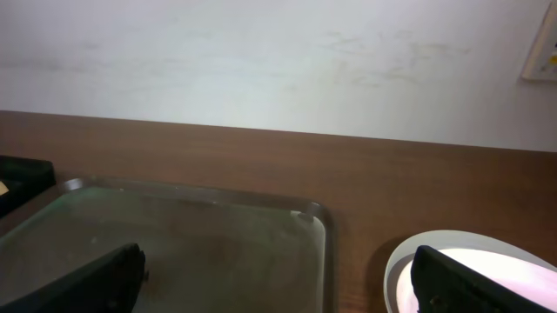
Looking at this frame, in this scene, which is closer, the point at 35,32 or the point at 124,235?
the point at 124,235

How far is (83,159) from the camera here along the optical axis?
20.25 inches

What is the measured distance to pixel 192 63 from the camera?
601 millimetres

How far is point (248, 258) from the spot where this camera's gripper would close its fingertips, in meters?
0.234

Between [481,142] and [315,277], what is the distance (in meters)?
0.488

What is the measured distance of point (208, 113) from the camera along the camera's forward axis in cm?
64.9

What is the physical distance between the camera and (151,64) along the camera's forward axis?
0.620m

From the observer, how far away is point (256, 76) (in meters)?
0.589

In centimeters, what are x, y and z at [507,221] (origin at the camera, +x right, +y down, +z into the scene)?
(30.7, 8.7, 37.0)

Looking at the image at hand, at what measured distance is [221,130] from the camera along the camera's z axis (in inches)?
25.05

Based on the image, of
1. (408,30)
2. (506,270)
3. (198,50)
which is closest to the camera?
(506,270)

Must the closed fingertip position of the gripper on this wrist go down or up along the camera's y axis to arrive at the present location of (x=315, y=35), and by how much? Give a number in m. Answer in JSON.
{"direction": "up", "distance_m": 0.262}

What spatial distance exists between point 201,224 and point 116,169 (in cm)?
22.9

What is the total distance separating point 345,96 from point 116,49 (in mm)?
509

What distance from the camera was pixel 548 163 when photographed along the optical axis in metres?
0.509

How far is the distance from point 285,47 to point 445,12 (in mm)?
283

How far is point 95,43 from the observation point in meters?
0.623

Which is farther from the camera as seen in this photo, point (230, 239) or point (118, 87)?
point (118, 87)

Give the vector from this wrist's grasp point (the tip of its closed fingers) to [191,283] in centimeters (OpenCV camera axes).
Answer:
(-8.5, 9.5, 18.8)

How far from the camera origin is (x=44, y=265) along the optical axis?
0.991 ft

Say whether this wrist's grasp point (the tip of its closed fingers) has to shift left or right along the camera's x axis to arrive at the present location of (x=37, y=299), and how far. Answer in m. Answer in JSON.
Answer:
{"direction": "left", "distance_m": 0.050}

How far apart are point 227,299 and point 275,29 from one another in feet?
1.538

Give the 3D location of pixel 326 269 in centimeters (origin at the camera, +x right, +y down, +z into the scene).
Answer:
(5.3, 12.1, 29.6)

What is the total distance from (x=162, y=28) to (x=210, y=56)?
113 mm

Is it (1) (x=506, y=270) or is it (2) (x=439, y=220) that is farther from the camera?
(2) (x=439, y=220)

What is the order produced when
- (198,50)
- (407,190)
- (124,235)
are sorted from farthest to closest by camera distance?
(198,50) → (407,190) → (124,235)

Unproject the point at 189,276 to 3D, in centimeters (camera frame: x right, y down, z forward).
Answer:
(-9.0, 12.6, 29.0)
